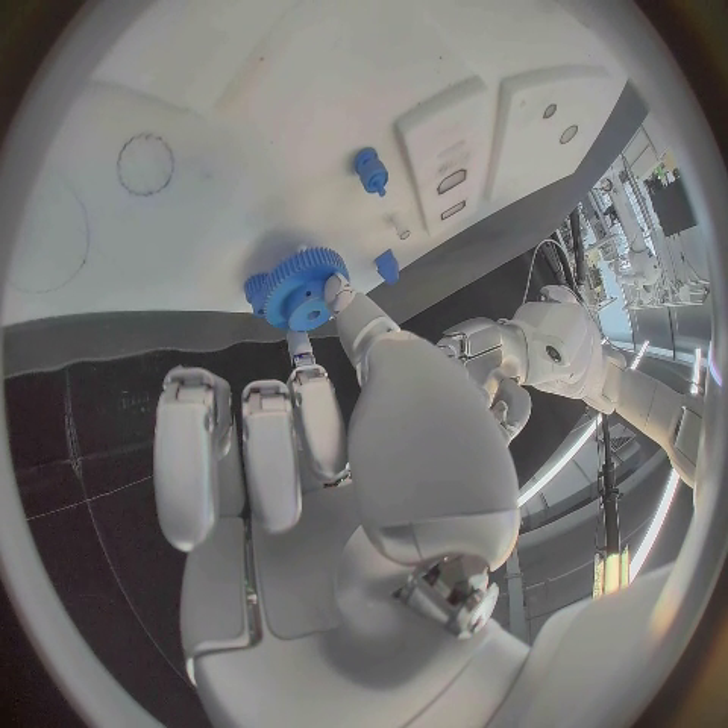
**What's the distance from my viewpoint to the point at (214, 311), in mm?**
about 152 millimetres

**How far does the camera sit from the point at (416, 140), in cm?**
about 8.0 centimetres

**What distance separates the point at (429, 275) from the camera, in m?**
about 0.327 metres

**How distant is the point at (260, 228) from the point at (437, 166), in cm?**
about 11.5 centimetres

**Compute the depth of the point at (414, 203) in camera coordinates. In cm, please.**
about 14.1 centimetres

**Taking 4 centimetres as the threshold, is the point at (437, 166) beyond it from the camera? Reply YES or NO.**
YES

